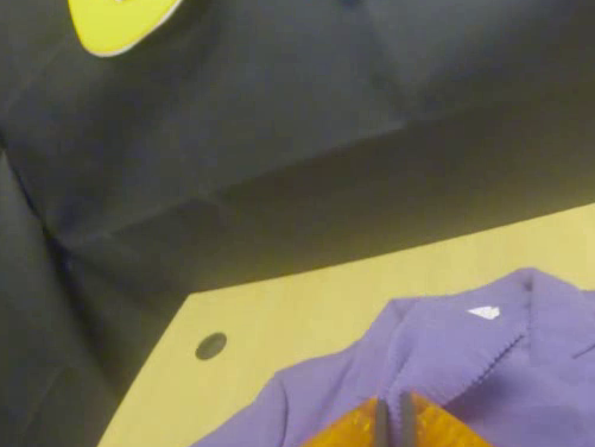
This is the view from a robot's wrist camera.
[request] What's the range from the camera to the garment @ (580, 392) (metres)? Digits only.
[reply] 0.179
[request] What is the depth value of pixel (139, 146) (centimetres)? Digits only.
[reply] 52.8
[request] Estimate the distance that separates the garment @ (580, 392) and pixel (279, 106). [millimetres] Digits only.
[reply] 428
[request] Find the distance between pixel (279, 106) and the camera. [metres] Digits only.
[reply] 0.426
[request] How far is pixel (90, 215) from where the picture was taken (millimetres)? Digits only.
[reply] 631
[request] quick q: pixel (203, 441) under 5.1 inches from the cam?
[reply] no
